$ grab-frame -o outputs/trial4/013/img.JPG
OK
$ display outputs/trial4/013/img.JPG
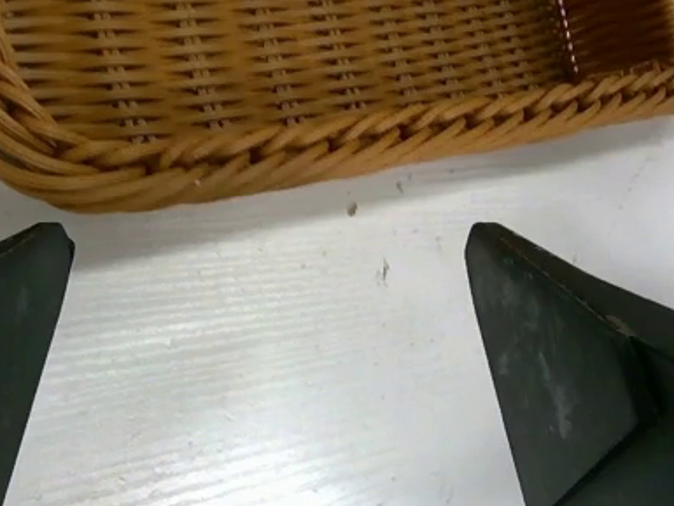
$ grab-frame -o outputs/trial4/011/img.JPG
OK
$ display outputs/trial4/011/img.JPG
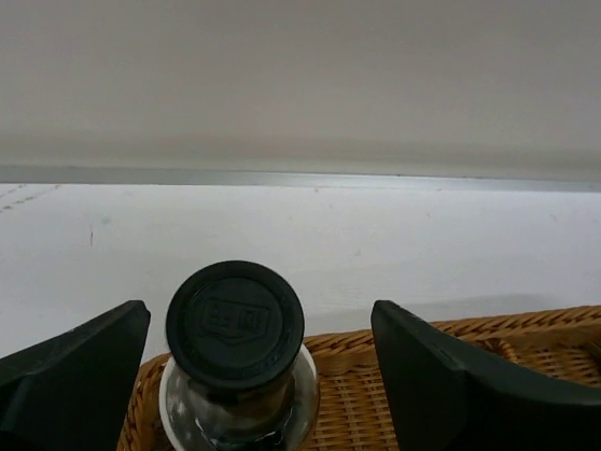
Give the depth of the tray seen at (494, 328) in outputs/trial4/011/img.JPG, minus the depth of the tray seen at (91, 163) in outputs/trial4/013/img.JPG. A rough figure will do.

6 inches.

